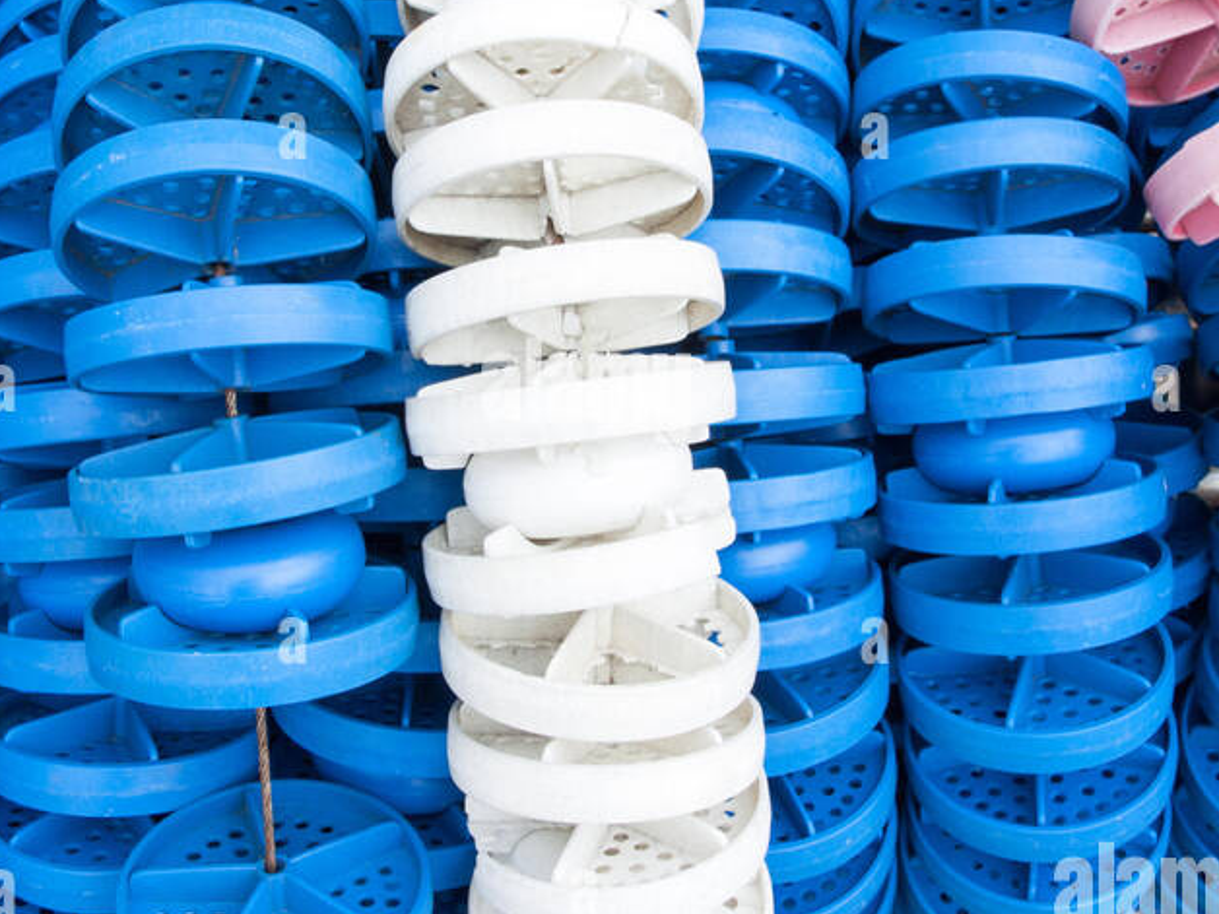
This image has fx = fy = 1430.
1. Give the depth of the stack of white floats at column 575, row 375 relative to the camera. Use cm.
44
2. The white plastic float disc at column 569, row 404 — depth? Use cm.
41
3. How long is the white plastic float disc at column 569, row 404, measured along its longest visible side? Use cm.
10
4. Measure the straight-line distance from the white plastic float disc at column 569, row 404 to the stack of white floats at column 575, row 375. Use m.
0.03
